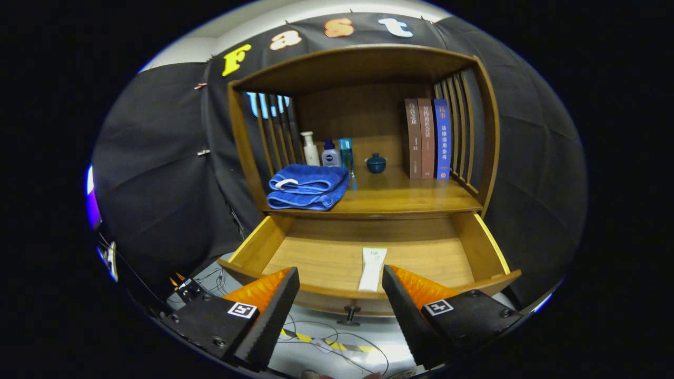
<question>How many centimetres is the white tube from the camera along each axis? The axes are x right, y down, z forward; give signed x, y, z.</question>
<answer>(6.3, 17.2, 32.6)</answer>
